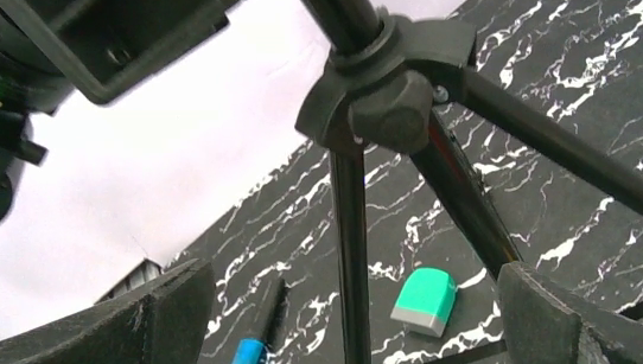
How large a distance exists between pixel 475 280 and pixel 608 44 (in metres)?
0.288

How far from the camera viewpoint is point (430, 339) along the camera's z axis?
0.408m

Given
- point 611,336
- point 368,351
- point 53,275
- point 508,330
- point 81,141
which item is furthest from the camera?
point 53,275

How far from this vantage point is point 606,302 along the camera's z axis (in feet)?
1.128

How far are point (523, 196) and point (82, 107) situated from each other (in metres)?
0.483

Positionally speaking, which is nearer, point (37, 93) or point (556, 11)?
point (37, 93)

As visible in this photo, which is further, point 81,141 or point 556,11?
point 81,141

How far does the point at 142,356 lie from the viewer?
0.107 metres

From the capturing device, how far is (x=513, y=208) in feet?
1.455

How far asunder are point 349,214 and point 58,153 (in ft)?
1.719

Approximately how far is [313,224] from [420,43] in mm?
433

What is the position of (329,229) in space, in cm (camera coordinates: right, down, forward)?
(1.0, 5.2, 56.5)

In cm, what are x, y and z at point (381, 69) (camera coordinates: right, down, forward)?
(1.9, -3.5, 16.3)

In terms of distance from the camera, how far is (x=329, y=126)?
6.86 inches

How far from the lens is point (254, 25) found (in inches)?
25.25

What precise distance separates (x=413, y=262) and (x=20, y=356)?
411mm

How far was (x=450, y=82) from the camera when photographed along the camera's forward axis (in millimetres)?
162

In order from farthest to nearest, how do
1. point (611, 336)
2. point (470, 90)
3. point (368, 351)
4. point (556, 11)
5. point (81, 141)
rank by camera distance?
point (81, 141)
point (556, 11)
point (368, 351)
point (470, 90)
point (611, 336)

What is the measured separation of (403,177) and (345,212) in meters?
0.360

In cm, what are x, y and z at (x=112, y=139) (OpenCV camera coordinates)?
(-24.3, -4.9, 63.6)

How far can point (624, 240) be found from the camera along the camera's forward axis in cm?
36.5

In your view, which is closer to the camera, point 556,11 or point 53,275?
point 556,11

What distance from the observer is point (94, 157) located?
638 millimetres
